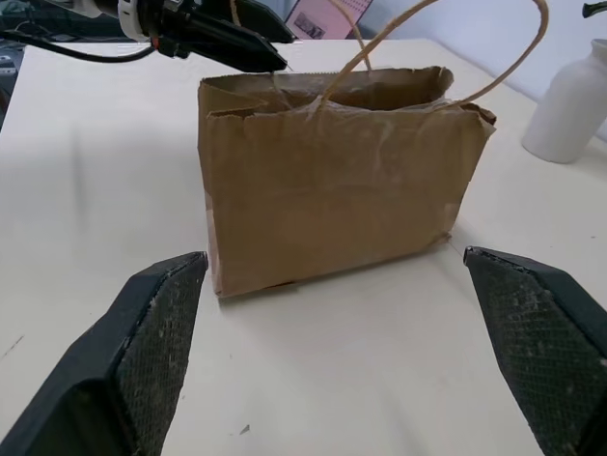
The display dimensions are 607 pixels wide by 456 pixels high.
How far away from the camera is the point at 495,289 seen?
0.291 ft

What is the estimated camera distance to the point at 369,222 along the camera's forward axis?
0.277 m

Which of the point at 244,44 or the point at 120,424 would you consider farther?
the point at 244,44

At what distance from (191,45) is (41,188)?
195 mm

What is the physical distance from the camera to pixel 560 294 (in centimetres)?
7.0

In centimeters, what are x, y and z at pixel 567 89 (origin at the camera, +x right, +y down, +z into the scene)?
(32.9, -17.2, 46.8)

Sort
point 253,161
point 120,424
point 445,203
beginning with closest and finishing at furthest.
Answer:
point 120,424 < point 253,161 < point 445,203

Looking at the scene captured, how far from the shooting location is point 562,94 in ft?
1.555

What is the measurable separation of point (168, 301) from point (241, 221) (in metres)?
0.160

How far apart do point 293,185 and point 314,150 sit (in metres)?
0.025

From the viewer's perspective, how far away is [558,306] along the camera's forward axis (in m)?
0.068

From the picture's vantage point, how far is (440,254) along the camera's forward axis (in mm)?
343

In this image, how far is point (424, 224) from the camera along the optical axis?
30.3 centimetres

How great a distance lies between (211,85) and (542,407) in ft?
0.771

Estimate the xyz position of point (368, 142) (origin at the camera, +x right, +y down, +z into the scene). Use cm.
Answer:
(4.0, -5.4, 23.7)

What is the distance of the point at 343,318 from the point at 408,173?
0.375ft

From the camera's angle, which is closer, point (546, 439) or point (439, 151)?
point (546, 439)

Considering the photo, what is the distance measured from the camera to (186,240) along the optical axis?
1.018ft

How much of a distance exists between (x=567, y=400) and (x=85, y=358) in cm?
8.1

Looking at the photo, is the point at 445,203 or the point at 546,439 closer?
the point at 546,439

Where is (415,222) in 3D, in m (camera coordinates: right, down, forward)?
(0.088, -0.004, 0.298)

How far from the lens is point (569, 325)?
0.213 ft

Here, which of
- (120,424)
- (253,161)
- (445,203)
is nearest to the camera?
(120,424)
